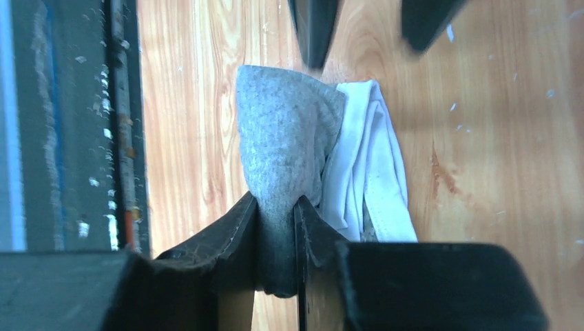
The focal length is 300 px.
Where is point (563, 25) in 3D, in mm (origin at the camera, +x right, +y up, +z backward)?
(126, 64, -135)

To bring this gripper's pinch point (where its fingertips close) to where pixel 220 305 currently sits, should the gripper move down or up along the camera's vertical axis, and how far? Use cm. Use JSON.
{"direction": "down", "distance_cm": 1.7}

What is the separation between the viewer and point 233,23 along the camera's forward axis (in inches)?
7.78

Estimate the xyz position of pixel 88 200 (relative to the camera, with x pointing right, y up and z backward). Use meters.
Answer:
(-0.172, -0.031, -0.251)

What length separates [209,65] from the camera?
0.20 metres

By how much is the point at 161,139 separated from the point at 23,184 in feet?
0.56

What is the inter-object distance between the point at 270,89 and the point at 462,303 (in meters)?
0.12

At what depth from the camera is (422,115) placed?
15.7 centimetres

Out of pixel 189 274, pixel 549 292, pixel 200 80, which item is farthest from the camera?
pixel 200 80

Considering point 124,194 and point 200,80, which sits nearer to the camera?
point 200,80

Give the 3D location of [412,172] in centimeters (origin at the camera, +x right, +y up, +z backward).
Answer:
(6.7, -0.5, -15.9)

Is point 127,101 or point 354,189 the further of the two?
point 127,101

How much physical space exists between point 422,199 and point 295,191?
7.5 cm

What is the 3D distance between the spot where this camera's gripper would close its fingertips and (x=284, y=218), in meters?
0.03

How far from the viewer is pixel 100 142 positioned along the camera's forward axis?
0.804ft

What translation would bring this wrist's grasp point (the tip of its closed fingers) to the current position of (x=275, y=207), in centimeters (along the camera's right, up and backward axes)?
(0.0, 0.0, 2.6)

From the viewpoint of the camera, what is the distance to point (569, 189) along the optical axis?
0.14 meters

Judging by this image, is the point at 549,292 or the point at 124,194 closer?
the point at 549,292

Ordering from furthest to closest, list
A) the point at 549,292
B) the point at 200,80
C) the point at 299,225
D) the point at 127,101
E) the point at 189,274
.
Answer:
the point at 127,101 > the point at 200,80 > the point at 549,292 > the point at 299,225 > the point at 189,274

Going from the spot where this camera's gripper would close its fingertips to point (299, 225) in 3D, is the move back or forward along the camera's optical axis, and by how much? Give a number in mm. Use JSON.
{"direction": "back", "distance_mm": 37}

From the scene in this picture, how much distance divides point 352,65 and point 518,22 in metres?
0.08

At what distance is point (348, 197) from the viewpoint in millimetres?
153

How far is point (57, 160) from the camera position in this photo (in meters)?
0.26

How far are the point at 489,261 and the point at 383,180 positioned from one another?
0.408ft

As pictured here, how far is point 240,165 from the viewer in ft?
0.65

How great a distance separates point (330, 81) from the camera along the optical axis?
0.17m

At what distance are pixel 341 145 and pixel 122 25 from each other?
21.3cm
